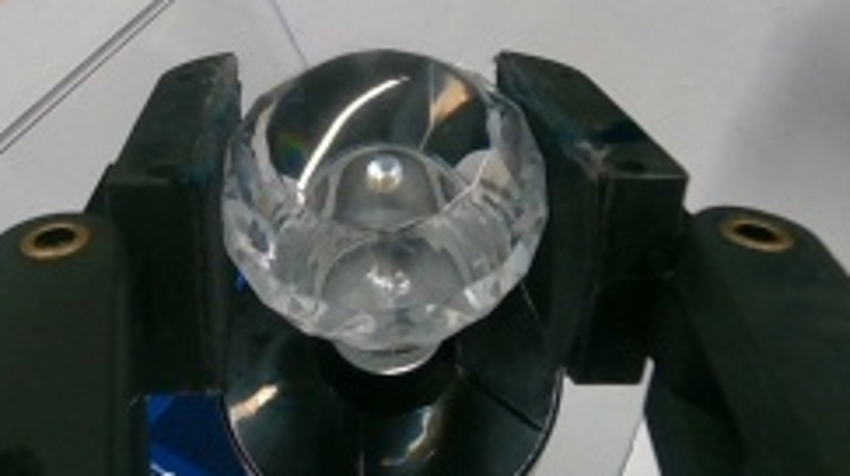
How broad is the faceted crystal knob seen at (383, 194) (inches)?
1.4 inches.

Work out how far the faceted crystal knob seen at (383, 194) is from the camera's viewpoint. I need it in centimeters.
8.6 centimeters.

